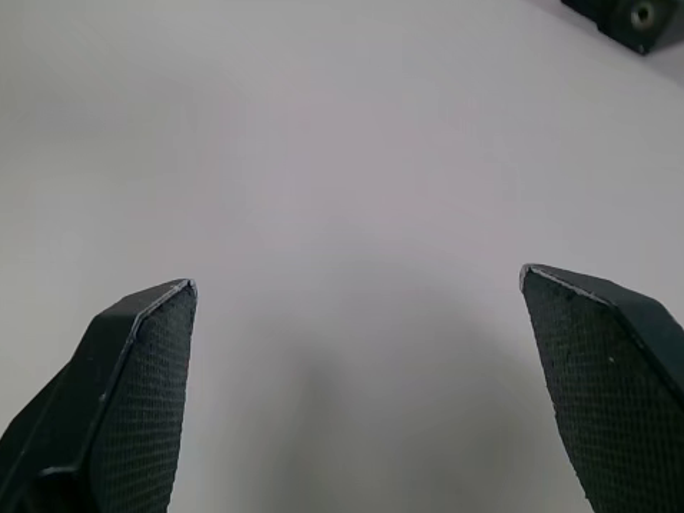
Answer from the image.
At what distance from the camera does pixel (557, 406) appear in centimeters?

roughly 9.3 cm

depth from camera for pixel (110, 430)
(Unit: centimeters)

roughly 6.1 cm

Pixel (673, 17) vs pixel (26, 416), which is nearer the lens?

pixel (26, 416)

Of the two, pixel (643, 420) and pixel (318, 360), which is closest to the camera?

pixel (643, 420)

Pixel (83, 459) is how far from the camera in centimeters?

roughly 5.6 cm

